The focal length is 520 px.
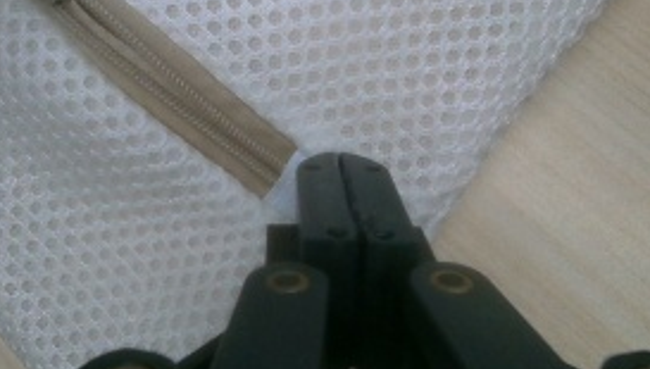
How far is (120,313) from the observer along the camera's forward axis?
0.111 m

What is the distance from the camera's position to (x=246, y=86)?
0.374ft

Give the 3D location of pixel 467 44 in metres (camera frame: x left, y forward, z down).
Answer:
(-0.031, 0.113, -0.031)

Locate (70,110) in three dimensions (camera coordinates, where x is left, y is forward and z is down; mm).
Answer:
(57, 111, -16)

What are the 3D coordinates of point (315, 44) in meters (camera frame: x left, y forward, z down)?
(0.002, 0.115, -0.031)

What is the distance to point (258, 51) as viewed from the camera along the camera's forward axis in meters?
0.114

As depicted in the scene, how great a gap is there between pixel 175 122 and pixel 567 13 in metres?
0.089

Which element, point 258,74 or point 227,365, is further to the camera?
point 258,74

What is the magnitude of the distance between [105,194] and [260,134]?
0.038 meters

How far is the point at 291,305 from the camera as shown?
62 mm

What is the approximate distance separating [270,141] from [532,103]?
58 mm

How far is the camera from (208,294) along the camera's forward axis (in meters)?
0.103

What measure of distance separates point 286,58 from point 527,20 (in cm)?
5.3

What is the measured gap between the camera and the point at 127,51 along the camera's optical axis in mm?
114

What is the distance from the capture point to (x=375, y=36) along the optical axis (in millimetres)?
114

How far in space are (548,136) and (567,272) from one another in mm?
29

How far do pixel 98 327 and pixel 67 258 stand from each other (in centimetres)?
1.7

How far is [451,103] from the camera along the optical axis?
113mm

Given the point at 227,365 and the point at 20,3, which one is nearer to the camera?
the point at 227,365

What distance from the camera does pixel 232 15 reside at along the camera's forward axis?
114 mm
